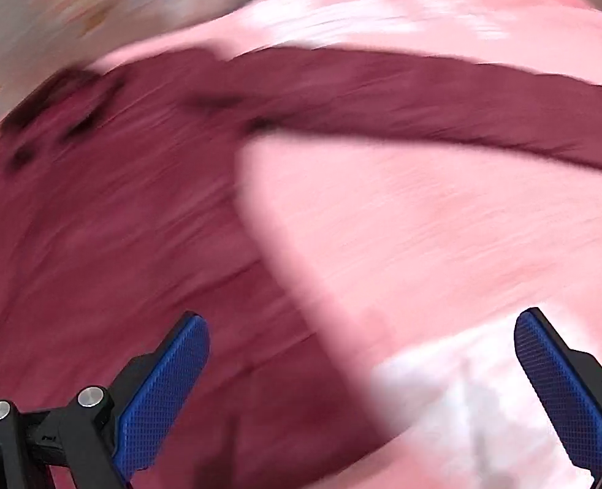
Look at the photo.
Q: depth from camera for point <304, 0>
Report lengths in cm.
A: Around 51.4 cm.
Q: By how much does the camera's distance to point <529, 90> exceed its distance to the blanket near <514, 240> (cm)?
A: Around 6.9 cm.
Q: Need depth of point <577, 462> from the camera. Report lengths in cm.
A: Around 5.9 cm.
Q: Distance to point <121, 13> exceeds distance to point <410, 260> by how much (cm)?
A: Around 30.1 cm.
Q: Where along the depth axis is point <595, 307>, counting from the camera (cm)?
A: Around 14.7 cm.
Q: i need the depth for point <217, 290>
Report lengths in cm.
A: Around 20.4 cm.
